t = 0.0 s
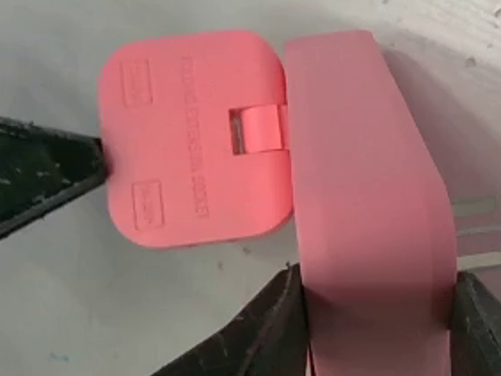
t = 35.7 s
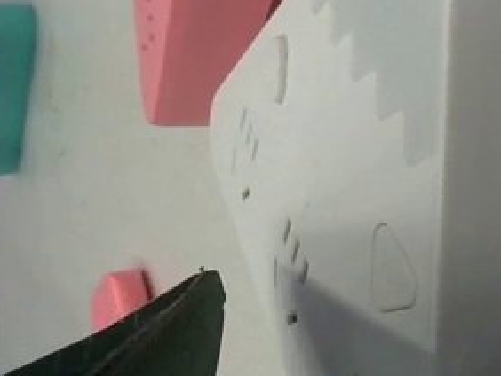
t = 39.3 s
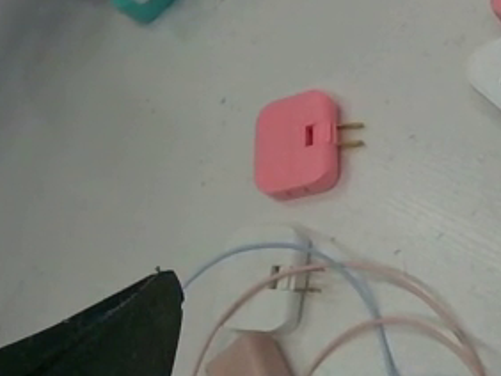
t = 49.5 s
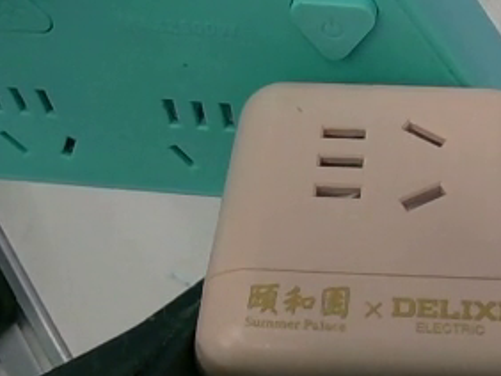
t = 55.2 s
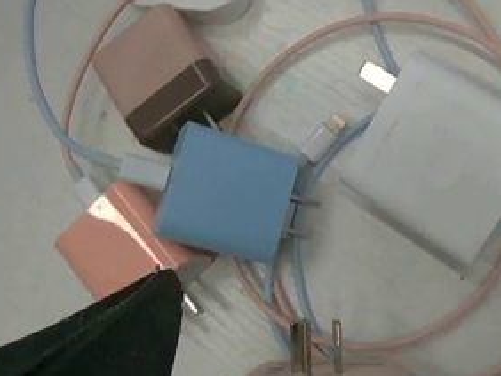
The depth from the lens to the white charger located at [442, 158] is 22 cm.
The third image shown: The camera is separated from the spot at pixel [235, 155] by 49 cm.
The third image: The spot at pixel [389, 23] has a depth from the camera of 45 cm.
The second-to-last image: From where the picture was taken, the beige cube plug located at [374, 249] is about 11 cm away.
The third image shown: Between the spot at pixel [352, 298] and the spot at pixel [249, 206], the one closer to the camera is the spot at pixel [352, 298].
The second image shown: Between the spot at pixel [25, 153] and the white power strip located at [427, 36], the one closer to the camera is the white power strip located at [427, 36].
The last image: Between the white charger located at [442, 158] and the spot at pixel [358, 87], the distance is 6 cm.
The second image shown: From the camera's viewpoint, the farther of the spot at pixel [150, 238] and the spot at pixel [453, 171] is the spot at pixel [150, 238].
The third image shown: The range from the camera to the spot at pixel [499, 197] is 36 cm.
